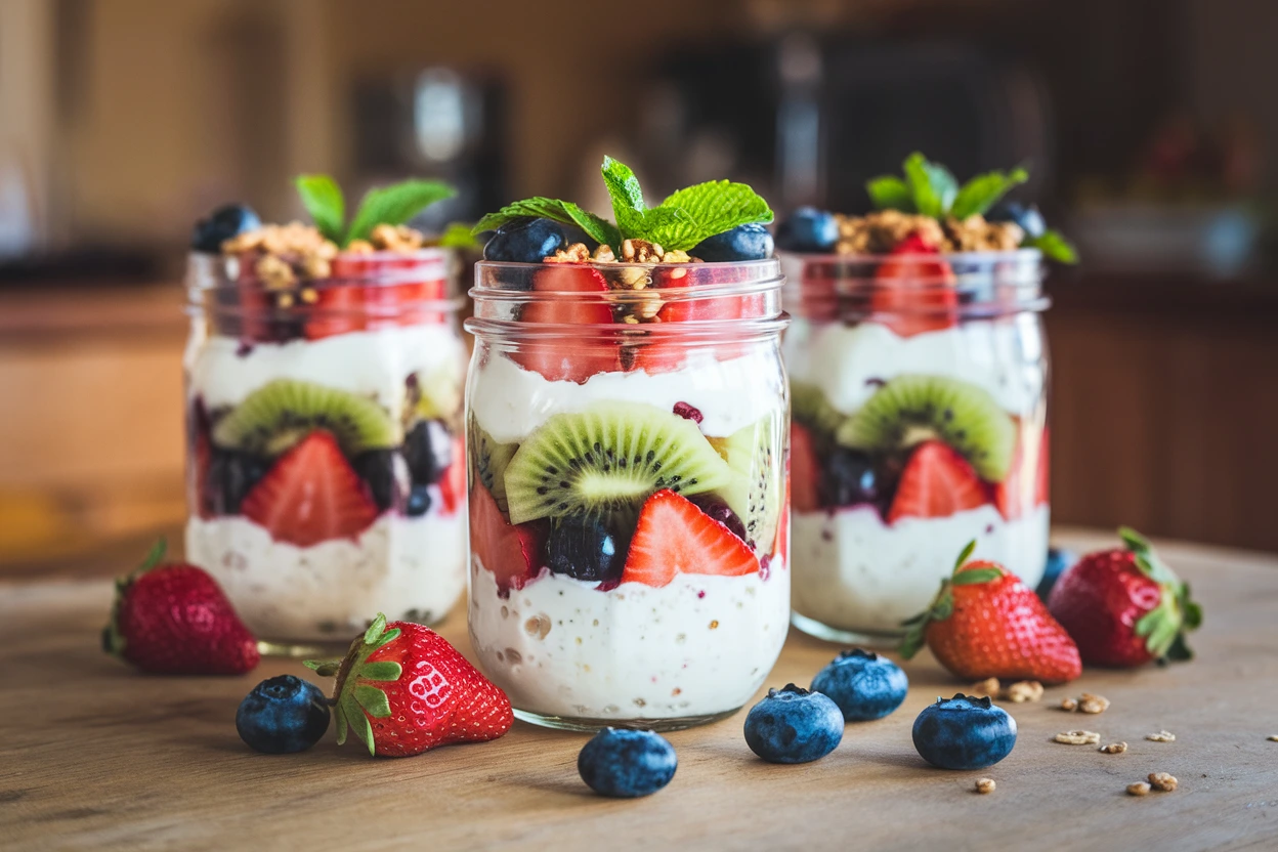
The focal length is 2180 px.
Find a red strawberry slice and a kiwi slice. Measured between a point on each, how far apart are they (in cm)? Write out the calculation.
Red strawberry slice: at (683, 545), depth ≈ 47.0 cm
Kiwi slice: at (608, 463), depth ≈ 46.6 cm
Offset across the image ≈ 2.4 cm
Depth offset = 47.0 - 46.6 = 0.4 cm
Straight-line distance = sqrt(offset across the image^2 + depth offset^2) = sqrt(2.4^2 + 0.4^2) = 2.4 cm
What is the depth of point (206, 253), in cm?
57.1
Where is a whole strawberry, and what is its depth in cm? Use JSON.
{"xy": [412, 692], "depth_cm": 46.2}
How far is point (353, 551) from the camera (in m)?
0.557
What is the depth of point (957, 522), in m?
0.556
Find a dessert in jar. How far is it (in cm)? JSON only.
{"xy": [628, 459], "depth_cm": 46.6}
